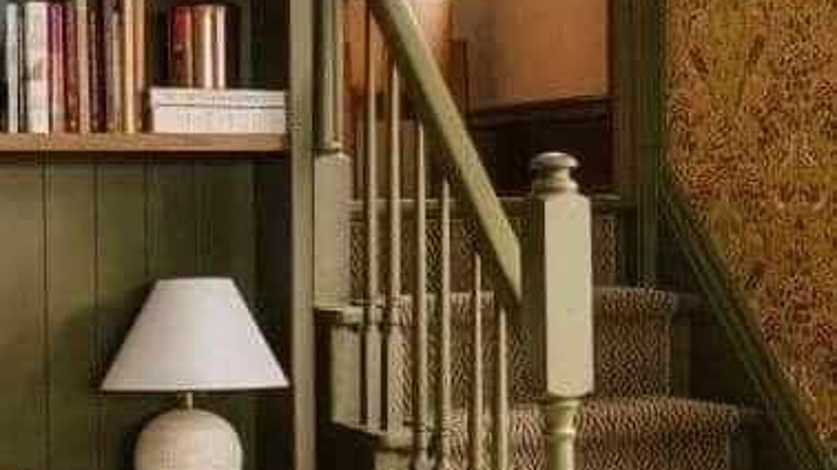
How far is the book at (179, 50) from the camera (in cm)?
368.6
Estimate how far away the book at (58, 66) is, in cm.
355.5
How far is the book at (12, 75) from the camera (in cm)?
352.9
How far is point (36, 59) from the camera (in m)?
3.529
